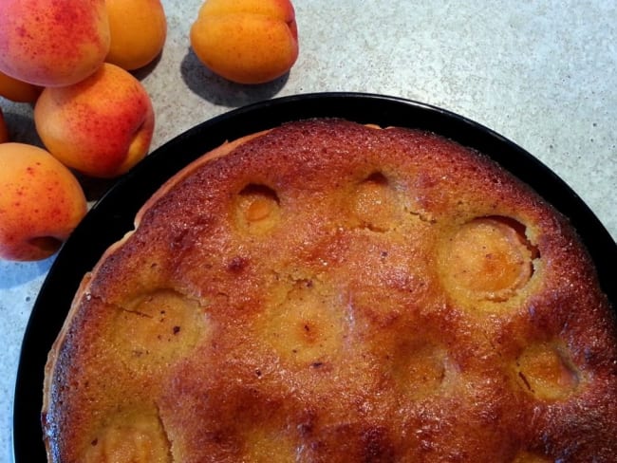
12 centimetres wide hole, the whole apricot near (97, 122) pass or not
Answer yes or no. Yes.
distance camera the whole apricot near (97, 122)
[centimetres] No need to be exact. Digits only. 42
